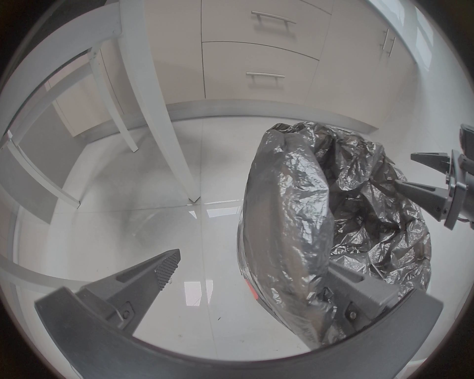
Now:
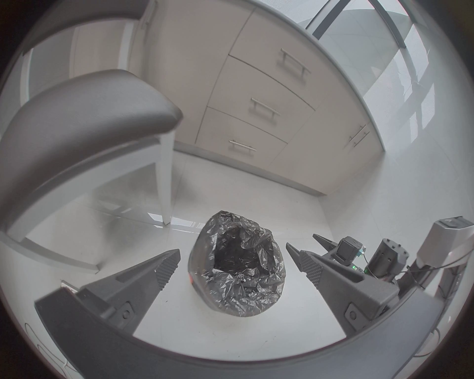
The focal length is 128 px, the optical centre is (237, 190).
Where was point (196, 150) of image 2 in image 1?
[210, 109]
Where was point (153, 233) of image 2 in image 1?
[179, 219]
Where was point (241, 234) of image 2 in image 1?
[338, 157]
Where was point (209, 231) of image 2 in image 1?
[274, 150]
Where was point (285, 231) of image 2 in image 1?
hidden
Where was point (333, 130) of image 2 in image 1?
[361, 36]
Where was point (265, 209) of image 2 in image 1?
hidden
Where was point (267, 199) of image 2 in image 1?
hidden
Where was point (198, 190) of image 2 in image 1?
[228, 148]
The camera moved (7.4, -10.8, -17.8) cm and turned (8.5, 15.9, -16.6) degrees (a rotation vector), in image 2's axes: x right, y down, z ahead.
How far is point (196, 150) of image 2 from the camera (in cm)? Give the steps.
Match in image 1: (210, 109)
Lens distortion: too large to triangulate
Depth ≈ 73.3 cm
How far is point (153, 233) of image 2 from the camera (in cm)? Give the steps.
Match in image 1: (179, 219)
Lens distortion: too large to triangulate
Depth ≈ 42.1 cm
